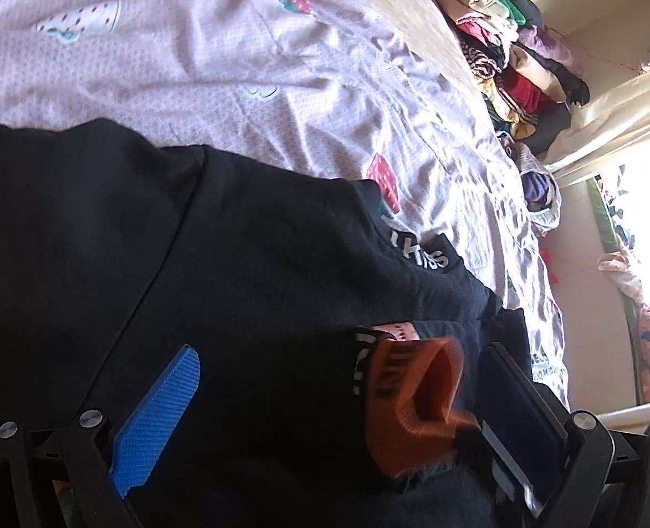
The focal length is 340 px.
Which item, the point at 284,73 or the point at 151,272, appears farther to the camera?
the point at 284,73

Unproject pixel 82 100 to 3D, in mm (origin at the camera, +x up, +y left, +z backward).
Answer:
(89, 136, -139)

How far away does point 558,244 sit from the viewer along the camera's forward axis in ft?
5.10

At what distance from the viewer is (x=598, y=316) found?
1.31 m

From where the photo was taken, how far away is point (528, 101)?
137.3 cm

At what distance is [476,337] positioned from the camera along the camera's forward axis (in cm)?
30.7

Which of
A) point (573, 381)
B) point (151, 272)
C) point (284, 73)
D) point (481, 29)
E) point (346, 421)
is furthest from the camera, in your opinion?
point (573, 381)

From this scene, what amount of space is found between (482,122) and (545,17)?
212.9 centimetres

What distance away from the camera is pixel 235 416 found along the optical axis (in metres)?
0.14

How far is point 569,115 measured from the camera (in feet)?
4.60

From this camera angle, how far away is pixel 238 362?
0.499 feet

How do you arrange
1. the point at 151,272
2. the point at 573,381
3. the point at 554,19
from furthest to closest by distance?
the point at 554,19 → the point at 573,381 → the point at 151,272

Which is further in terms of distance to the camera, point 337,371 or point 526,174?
point 526,174

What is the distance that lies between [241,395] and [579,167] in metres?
1.99

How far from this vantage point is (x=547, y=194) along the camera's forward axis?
1.40 meters

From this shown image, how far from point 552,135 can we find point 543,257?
68.8 centimetres

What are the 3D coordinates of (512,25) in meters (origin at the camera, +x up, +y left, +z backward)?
(1.087, -0.848, -1.096)

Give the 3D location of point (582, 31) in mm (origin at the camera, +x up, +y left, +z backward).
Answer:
(1667, -1844, -1476)

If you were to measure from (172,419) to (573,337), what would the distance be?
6.248 feet

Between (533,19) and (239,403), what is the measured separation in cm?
188.5

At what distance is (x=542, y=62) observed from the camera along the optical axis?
1247 mm

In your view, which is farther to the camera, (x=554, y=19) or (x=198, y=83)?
(x=554, y=19)

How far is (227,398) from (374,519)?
5.03 inches
